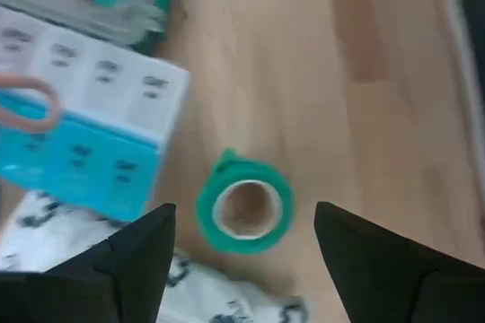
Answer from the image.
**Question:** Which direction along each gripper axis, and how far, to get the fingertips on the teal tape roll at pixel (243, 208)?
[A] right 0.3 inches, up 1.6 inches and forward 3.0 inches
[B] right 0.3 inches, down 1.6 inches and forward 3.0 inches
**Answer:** B

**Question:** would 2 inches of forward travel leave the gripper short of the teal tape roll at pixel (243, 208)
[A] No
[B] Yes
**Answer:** B

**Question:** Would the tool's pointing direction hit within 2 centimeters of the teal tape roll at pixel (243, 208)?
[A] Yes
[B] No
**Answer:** B

